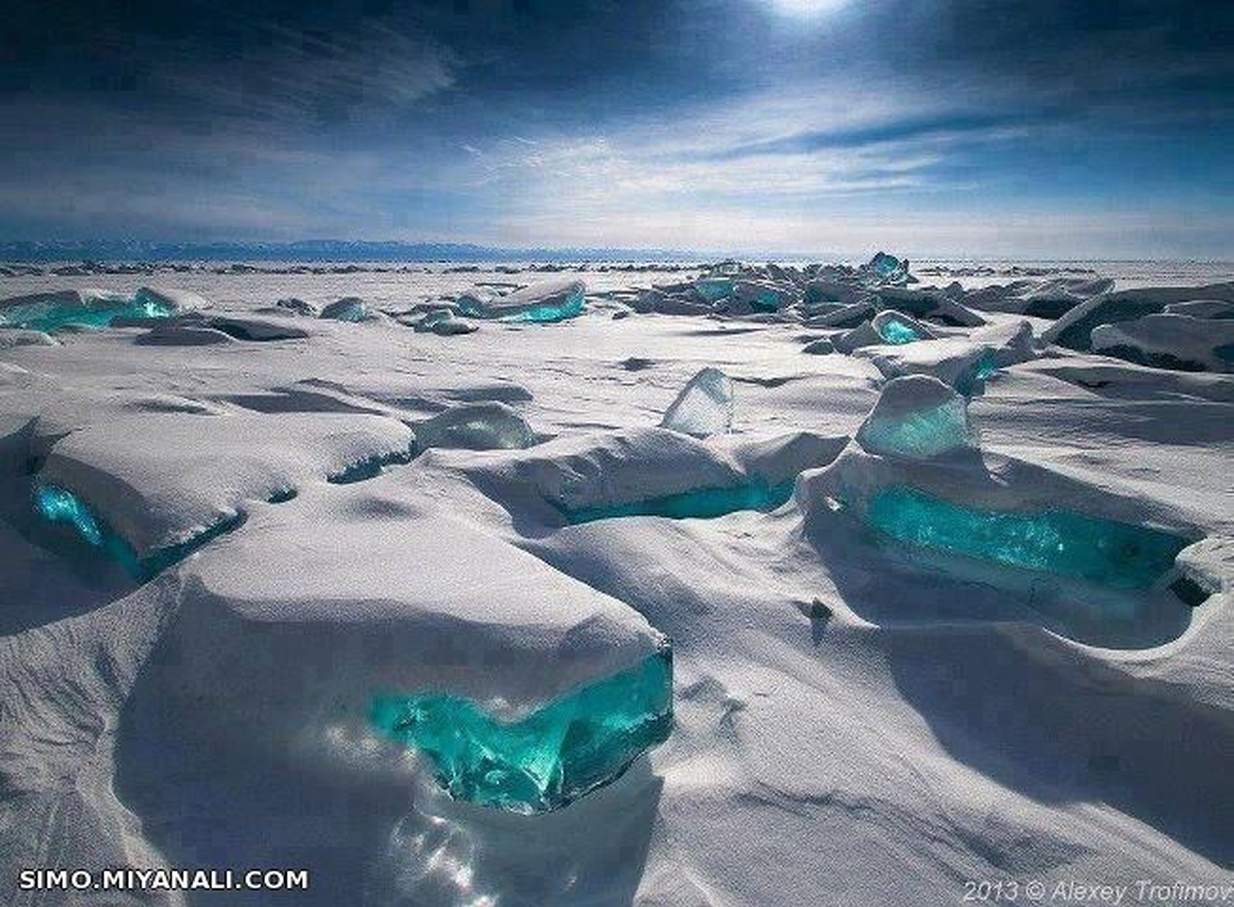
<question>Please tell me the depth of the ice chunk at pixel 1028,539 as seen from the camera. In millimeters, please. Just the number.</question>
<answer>2794</answer>
